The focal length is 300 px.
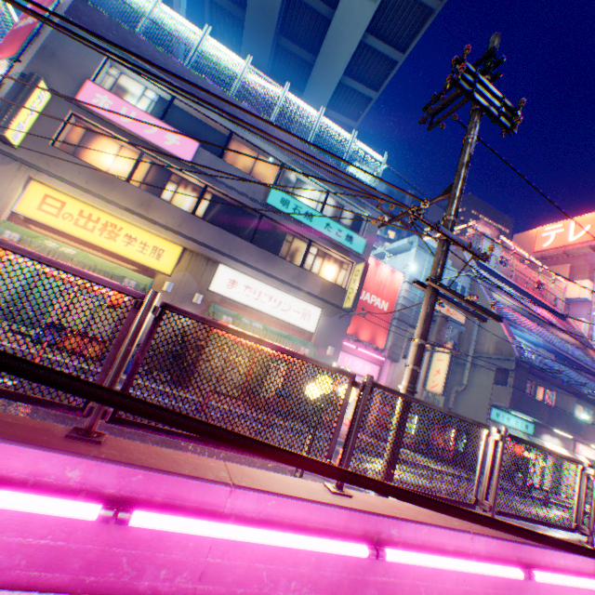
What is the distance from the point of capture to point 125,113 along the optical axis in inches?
474

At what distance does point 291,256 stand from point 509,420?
17.8 metres

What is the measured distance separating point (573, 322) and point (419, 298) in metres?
25.2

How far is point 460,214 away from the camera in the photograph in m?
74.4

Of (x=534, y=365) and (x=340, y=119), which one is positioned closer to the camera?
(x=534, y=365)

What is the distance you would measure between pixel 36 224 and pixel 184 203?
5406mm

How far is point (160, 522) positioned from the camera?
2.11 m

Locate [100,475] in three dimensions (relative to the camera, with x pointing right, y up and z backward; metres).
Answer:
(-1.44, -1.30, -2.18)

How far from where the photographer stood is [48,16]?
1165 centimetres

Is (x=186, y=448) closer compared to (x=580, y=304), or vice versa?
(x=186, y=448)

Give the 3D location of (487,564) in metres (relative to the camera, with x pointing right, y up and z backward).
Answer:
(2.11, -2.96, -3.29)

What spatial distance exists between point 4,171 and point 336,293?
13.9m

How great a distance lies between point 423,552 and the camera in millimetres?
3205

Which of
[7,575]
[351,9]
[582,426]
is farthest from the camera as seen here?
[582,426]

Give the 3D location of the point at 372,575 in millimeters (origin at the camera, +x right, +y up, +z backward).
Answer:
(741, -2758, -2947)

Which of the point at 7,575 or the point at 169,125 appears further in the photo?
the point at 169,125

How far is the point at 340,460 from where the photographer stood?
3502 mm

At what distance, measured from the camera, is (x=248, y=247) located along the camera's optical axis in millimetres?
13672

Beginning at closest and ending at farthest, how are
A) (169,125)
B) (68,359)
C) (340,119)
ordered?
(68,359), (169,125), (340,119)

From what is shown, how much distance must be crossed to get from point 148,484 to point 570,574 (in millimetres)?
5758

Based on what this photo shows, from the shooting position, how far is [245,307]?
1392cm

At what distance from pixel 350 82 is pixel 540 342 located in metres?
25.2

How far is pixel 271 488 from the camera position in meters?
2.71
